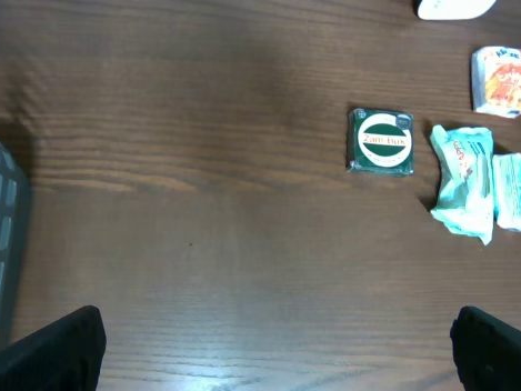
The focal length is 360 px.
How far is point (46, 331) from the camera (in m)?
0.076
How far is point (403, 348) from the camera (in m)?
0.358
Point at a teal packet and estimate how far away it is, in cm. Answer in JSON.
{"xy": [463, 146], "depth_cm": 36.9}
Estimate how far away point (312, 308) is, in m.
0.356
